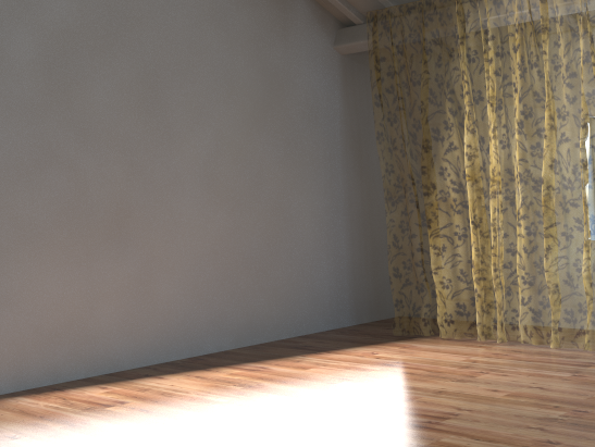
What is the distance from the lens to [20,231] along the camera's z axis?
6.05m

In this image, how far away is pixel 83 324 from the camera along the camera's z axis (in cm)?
637

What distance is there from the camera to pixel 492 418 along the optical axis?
4.78 metres

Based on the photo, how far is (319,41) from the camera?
8.00m

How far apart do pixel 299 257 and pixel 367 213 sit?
35.9 inches

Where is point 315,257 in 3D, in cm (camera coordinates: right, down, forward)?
(15, 27, 793)

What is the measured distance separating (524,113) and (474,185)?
346 inches

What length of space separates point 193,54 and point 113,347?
7.13ft

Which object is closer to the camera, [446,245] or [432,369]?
[432,369]

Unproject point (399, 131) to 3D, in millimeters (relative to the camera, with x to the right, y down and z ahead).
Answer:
(1939, -1754, 18204)

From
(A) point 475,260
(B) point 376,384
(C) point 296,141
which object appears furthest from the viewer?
(A) point 475,260

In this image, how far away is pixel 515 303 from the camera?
628 inches

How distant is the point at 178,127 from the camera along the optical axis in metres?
6.94

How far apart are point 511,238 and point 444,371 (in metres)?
10.6

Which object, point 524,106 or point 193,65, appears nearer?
point 193,65

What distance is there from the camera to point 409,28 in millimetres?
17536

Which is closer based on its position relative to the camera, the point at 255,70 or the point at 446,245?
the point at 255,70

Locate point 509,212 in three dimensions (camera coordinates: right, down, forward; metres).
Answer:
(3.58, -0.19, 16.33)

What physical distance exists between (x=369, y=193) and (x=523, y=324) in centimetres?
776

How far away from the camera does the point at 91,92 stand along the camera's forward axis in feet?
21.1

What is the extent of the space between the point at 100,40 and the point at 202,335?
2.23 m

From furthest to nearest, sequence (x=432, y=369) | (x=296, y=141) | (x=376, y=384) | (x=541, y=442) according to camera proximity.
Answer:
1. (x=296, y=141)
2. (x=432, y=369)
3. (x=376, y=384)
4. (x=541, y=442)

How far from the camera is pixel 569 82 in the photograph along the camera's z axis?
15199 mm
